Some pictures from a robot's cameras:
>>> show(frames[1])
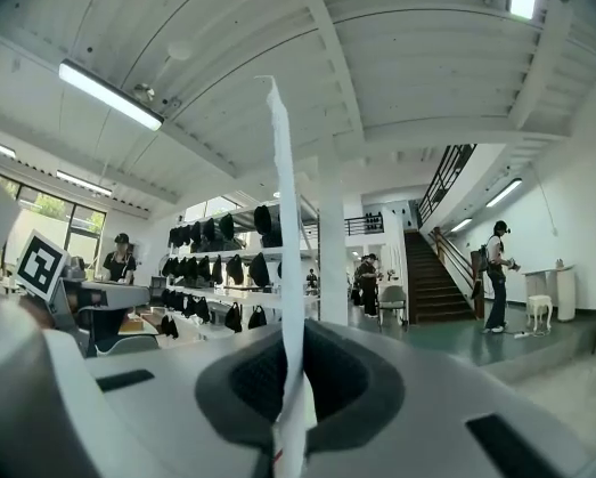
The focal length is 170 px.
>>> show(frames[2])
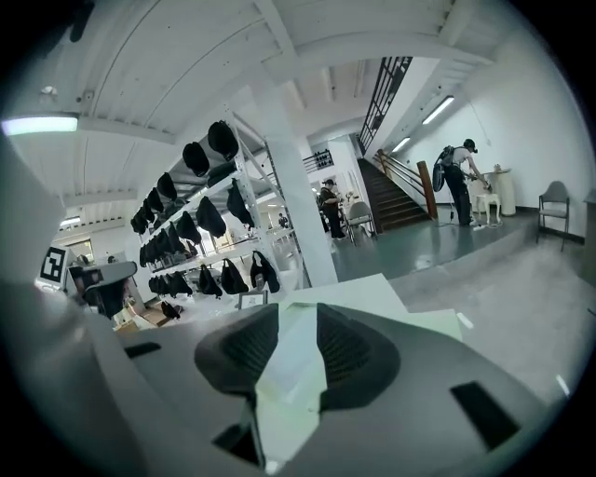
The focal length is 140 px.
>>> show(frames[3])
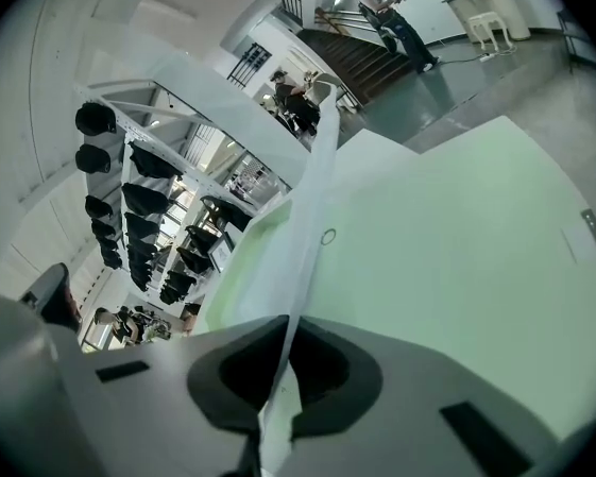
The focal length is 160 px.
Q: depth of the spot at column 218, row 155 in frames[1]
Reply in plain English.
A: 2.18 metres from the camera.
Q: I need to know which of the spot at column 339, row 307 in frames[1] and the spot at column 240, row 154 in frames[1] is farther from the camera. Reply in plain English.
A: The spot at column 240, row 154 in frames[1], it's more distant.
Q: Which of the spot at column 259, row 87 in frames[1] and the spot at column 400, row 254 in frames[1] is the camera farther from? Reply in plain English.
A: The more distant is the spot at column 400, row 254 in frames[1].
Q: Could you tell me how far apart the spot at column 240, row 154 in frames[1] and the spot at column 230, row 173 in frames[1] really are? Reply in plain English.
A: My estimate is 0.34 metres.
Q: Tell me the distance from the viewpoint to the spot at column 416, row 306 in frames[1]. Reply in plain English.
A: The depth is 2.64 metres.
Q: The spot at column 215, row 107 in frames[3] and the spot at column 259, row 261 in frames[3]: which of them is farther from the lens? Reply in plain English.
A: I'd go with the spot at column 215, row 107 in frames[3].
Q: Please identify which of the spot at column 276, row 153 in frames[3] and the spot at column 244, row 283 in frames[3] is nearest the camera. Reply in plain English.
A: The spot at column 244, row 283 in frames[3] sits closer.
